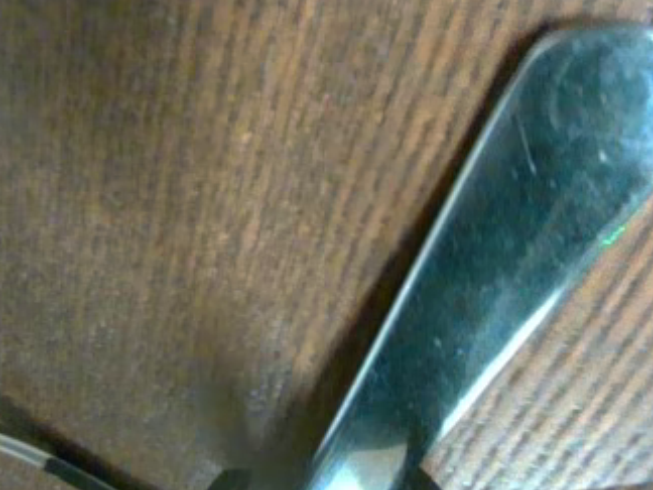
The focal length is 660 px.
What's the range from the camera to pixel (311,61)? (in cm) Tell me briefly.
The z-distance from the camera to pixel (311,61) is 7.0cm.

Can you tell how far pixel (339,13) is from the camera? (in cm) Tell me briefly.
The estimated depth of pixel (339,13) from the camera is 6.7cm.

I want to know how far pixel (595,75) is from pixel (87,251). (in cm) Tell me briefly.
As the crow flies, pixel (595,75) to pixel (87,251) is 6.4cm.

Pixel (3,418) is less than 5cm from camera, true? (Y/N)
N

